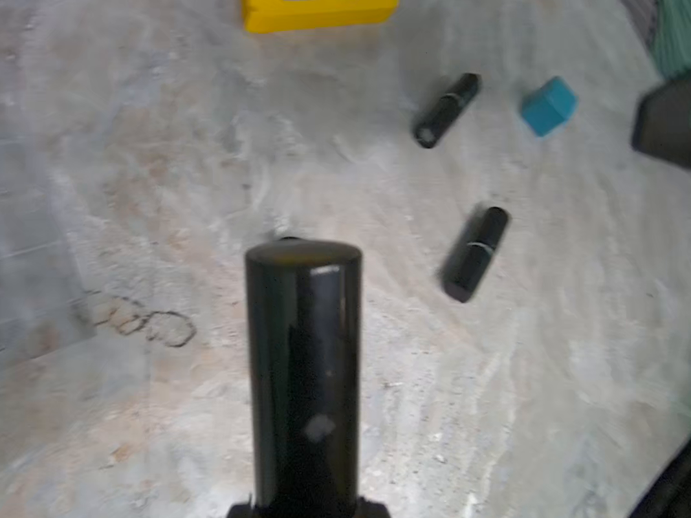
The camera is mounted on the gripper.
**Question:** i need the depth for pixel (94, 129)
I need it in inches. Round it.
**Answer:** 9 inches

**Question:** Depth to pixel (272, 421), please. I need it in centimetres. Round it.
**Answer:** 7 centimetres

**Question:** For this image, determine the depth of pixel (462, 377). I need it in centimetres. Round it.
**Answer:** 31 centimetres

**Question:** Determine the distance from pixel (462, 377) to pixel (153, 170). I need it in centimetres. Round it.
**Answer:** 24 centimetres

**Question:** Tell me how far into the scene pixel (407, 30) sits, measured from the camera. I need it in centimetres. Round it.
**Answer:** 38 centimetres

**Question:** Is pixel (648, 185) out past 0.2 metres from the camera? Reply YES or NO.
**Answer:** YES

